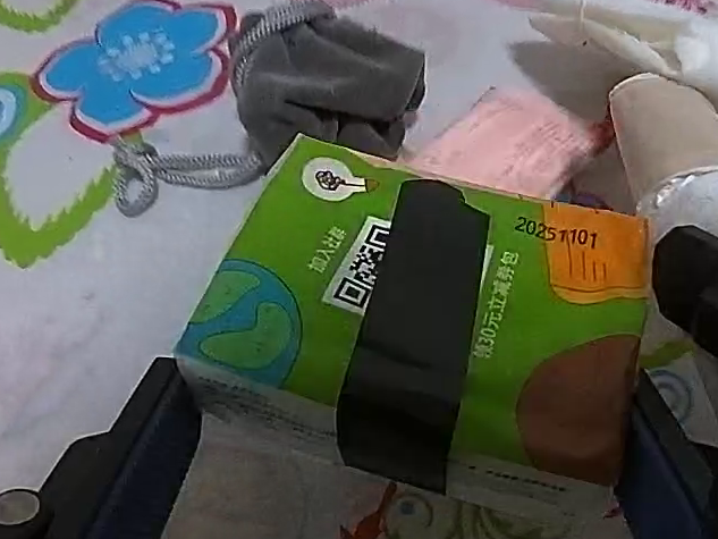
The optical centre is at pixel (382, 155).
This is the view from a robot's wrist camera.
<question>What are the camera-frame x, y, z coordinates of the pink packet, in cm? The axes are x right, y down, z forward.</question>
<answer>(3.6, -1.5, 20.9)</answer>
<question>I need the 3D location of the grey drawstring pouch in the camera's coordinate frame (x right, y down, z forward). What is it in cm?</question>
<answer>(-2.1, -3.3, 20.0)</answer>
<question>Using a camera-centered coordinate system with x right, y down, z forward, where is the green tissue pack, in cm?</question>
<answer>(0.9, 1.9, 11.3)</answer>
